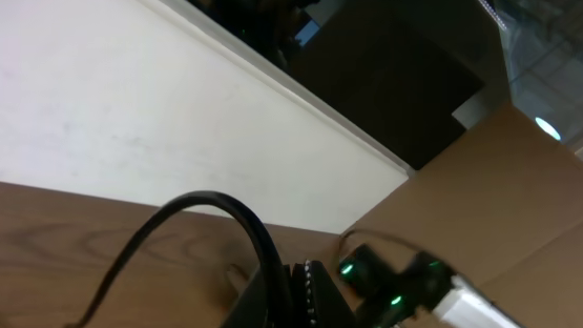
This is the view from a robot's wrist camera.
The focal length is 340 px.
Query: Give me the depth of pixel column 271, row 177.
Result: 84.2 centimeters
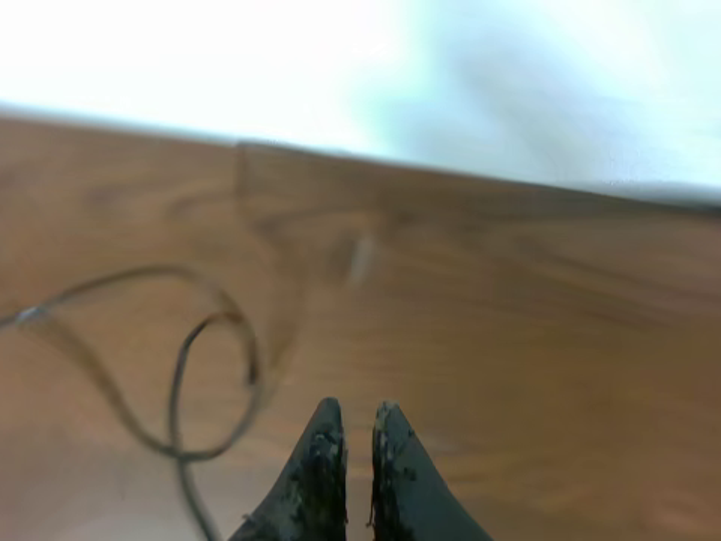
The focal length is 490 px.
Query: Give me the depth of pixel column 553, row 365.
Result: 50.9 centimeters
